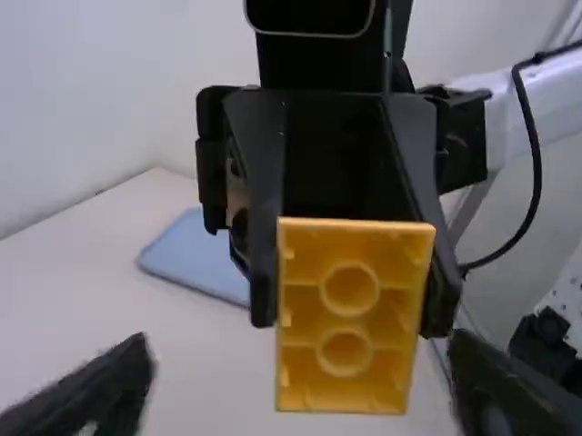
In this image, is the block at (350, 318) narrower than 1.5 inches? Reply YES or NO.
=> YES.
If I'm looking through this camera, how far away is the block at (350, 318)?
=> 69 millimetres.
